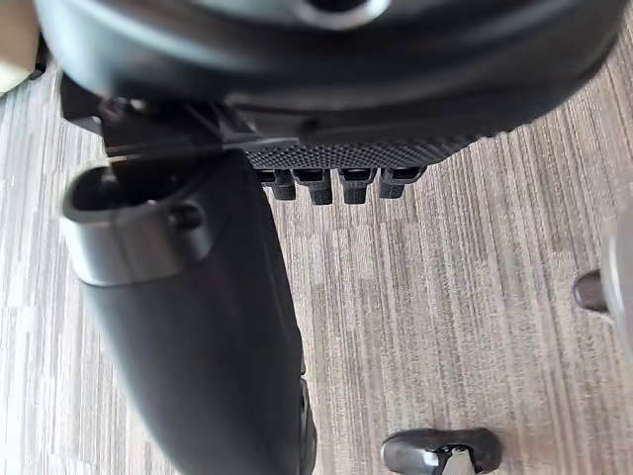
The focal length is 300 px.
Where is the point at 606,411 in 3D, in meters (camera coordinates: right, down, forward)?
(0.444, 0.267, 0.455)

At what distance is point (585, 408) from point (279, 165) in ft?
2.107

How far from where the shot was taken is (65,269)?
1015 millimetres

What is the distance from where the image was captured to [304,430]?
3.51 inches

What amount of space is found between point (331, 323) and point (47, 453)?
3.452 ft

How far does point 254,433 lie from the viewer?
0.063 m

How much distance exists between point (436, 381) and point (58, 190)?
1.413 m

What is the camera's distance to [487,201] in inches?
22.39

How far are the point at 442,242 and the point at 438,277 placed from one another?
0.068m

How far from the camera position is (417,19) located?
45 mm

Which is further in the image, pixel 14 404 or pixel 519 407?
pixel 14 404

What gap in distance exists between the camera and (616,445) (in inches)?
17.41

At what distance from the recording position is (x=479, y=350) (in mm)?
533

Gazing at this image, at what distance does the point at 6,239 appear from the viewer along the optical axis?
47.68 inches

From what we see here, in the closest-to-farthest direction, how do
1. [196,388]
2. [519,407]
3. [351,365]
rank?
[196,388] < [519,407] < [351,365]

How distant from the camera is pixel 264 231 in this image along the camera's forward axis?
0.212ft

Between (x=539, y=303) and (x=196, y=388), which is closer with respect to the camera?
(x=196, y=388)

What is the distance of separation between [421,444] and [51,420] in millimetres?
1132

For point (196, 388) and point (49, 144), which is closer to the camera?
point (196, 388)

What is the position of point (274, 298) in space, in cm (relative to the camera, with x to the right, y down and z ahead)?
(-1.1, 1.2, 6.4)

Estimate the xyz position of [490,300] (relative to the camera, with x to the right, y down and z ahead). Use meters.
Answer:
(0.301, 0.107, 0.540)

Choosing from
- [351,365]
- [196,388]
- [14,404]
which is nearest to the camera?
[196,388]

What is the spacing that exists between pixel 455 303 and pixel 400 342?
0.130 m
